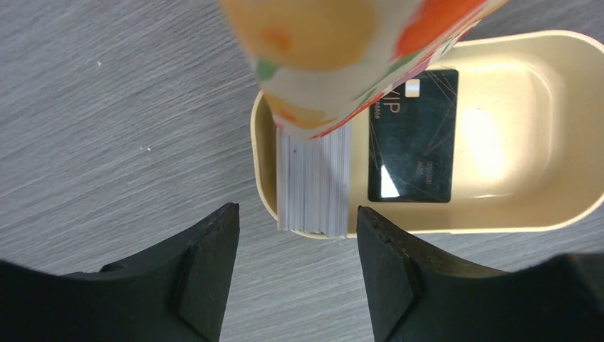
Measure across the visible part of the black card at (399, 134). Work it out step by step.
Physical size ≈ 5.4 cm
Edge pixels: (369, 134), (455, 136)
Apparent size = √((455 − 369)² + (136 − 134)²) = 86 px
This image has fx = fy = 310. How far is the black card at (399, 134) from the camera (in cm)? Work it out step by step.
Depth = focal length × physical size ÷ apparent size = 310 × 5.4 ÷ 86 = 19.5 cm
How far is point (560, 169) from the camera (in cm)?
18.1
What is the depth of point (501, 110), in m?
0.191
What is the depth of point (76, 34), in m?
0.226
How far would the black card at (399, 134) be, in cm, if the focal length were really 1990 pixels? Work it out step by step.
Depth = focal length × physical size ÷ apparent size = 1990 × 5.4 ÷ 86 = 125.0 cm
